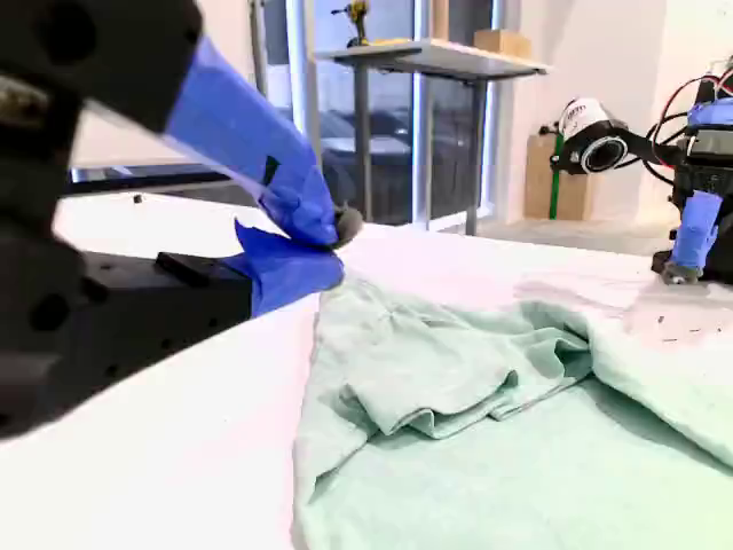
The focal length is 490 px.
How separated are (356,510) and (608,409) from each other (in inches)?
3.85

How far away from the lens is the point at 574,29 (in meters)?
2.544

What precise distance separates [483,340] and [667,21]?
9.127 ft

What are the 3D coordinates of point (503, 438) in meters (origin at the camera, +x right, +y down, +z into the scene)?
(0.037, 0.063, 0.164)

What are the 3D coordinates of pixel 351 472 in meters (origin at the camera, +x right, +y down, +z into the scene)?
(-0.013, 0.071, 0.154)

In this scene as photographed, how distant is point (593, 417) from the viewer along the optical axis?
6.86 inches

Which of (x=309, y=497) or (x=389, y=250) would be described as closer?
(x=309, y=497)

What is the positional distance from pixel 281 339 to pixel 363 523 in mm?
134

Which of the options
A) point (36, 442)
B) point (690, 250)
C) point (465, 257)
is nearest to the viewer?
point (36, 442)

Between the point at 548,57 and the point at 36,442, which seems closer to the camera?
the point at 36,442

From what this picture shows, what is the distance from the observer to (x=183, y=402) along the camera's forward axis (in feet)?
0.650

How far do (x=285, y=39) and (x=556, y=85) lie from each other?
1417 mm

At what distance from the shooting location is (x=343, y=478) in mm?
152

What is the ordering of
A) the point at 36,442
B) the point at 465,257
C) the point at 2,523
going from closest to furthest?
the point at 2,523 < the point at 36,442 < the point at 465,257

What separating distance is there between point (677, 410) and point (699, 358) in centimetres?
7.4

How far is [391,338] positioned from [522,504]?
10.8 cm

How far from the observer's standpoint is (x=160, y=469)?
0.159 metres

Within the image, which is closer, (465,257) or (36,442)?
(36,442)

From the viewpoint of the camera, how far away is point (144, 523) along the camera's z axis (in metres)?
0.138

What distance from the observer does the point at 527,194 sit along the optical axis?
118.82 inches

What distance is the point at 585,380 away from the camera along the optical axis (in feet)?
0.651

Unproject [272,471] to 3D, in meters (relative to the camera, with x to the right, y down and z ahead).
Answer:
(-0.038, 0.071, 0.157)

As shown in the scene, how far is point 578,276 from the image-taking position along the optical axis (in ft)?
1.144
